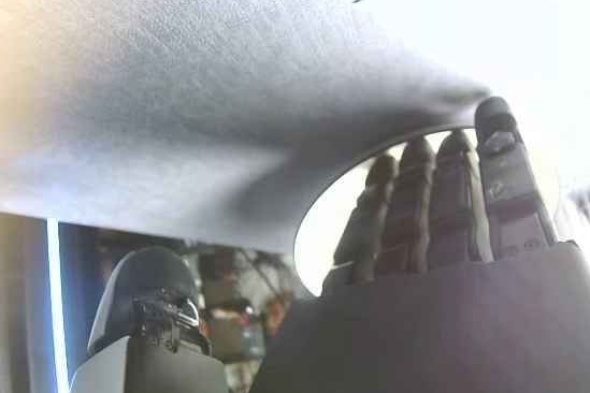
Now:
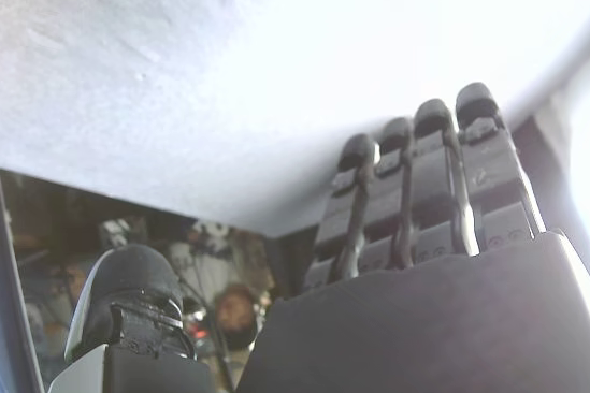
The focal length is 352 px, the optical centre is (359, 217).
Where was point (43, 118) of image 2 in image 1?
[190, 195]
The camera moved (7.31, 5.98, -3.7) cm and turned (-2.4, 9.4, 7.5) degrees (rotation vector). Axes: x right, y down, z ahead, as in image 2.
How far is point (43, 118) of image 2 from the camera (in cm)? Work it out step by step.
Match in image 1: (190, 195)
Lens distortion: small
With the camera's turn undone = (190, 195) rotated by (2.4, -9.4, -7.5) degrees = (109, 206)
Shift in y = 206 - 118 = 88 px
Pixels from centre = 206 - 217 = -11 px
Depth = (focal length * move down - pixels from centre * move ahead) / shift = (352 * 5.98 - (-11) * (-3.7)) / 88 = (2104.96 - 40.7) / 88 = 2064.26 / 88 = 23.5 cm
